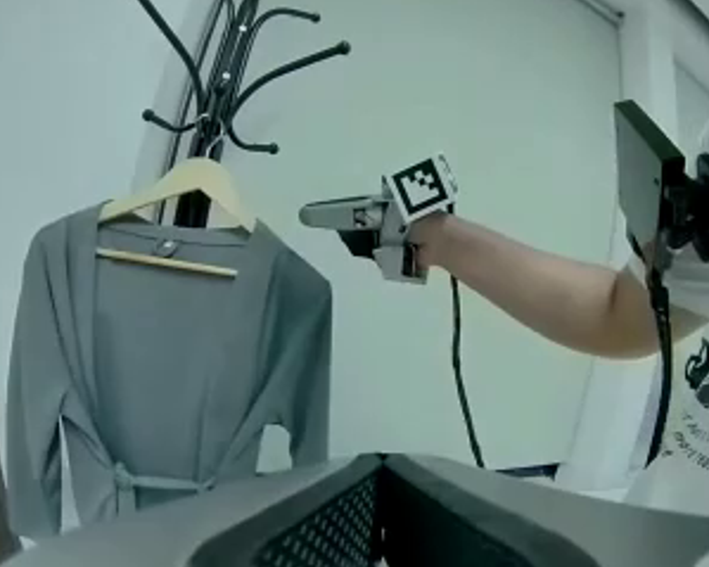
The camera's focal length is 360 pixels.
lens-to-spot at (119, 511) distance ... 44.1 cm
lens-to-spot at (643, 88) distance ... 105.5 cm
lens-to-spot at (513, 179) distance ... 104.9 cm
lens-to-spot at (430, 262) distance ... 45.2 cm
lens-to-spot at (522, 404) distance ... 110.9 cm
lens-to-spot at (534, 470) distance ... 115.9 cm
